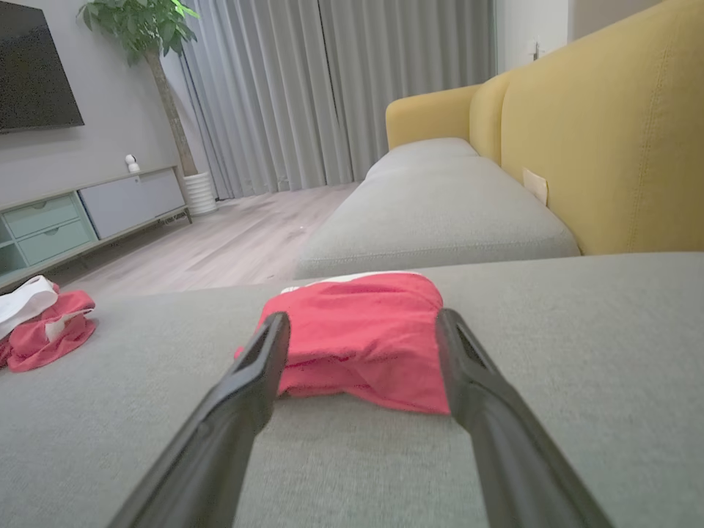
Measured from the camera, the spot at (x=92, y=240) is 89.1 in away.
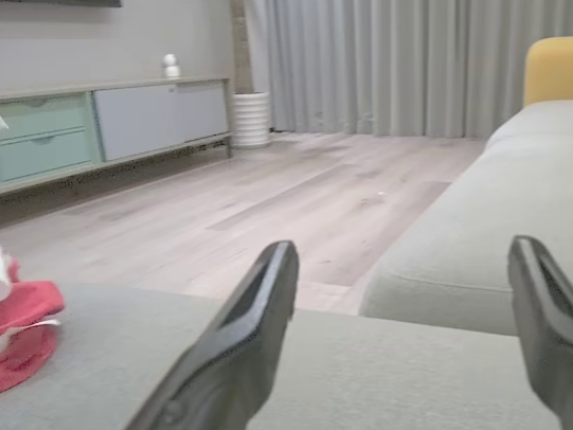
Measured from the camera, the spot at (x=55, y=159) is 94.5 in away.
